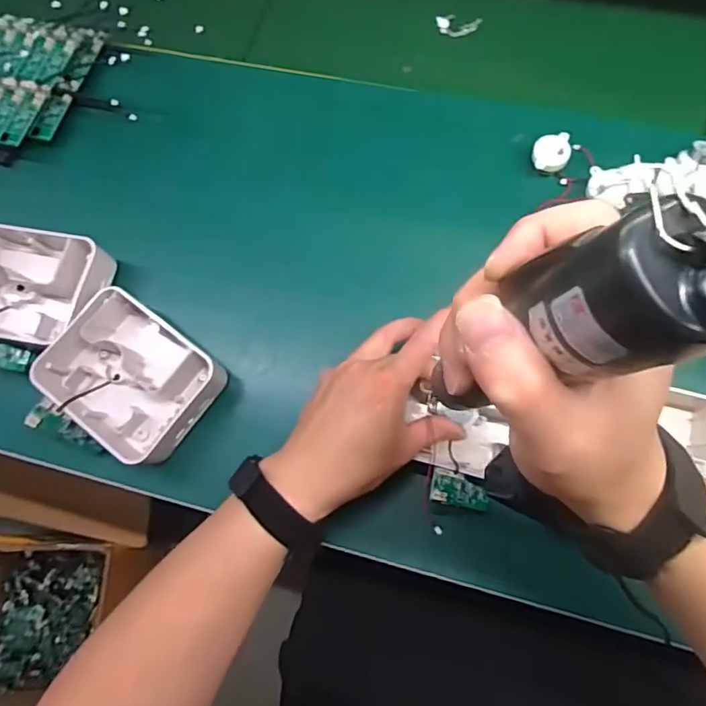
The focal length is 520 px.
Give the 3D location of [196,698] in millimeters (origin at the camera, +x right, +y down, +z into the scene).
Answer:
(-95, 211, 356)

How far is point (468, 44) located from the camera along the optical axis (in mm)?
542

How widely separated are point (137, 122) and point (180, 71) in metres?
0.074

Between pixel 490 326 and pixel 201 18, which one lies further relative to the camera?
pixel 201 18

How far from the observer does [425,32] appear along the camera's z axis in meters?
0.547

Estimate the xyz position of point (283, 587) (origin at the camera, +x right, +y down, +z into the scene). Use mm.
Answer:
(-100, 347, 840)

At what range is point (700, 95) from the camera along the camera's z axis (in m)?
0.490

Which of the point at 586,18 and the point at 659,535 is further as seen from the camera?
the point at 586,18

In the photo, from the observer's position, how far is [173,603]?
1.088 feet

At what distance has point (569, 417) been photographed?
6.43 inches

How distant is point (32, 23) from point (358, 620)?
70.3 centimetres

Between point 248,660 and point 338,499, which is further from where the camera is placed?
point 248,660

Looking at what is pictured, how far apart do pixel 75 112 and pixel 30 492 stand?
29.59 inches

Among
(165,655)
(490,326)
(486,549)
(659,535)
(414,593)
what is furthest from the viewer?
(414,593)

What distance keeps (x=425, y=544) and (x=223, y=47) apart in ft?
1.776

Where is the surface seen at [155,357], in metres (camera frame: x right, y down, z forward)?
(-0.192, 0.000, 0.532)

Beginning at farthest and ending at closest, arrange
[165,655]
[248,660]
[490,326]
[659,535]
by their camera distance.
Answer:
[248,660] > [165,655] > [659,535] > [490,326]

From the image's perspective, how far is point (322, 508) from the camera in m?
0.347

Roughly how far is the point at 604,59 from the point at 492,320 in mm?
537

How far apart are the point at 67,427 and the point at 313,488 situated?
229 millimetres

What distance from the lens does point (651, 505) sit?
0.209m

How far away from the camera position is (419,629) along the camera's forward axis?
1.620 feet

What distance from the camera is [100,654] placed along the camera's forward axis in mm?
349
